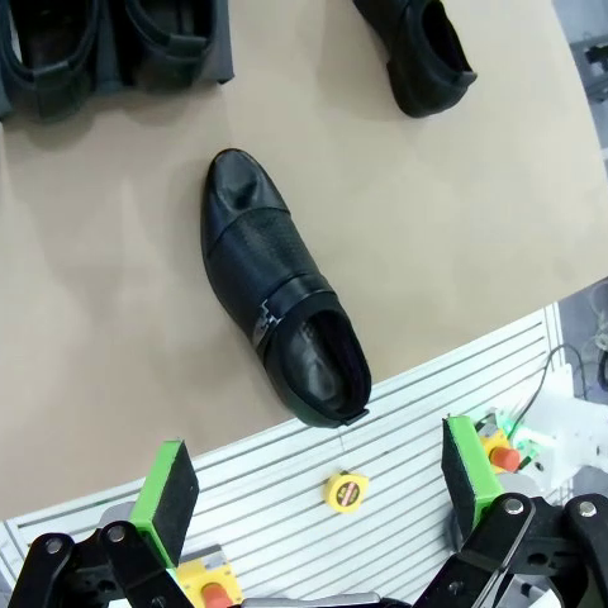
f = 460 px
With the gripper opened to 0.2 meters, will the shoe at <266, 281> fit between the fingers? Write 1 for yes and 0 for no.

1

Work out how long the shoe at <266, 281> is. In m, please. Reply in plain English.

A ruler laid along the shoe at <266, 281> would read about 0.279 meters.

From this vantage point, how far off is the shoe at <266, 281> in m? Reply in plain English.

Looking through the camera, the shoe at <266, 281> is about 0.400 meters away.

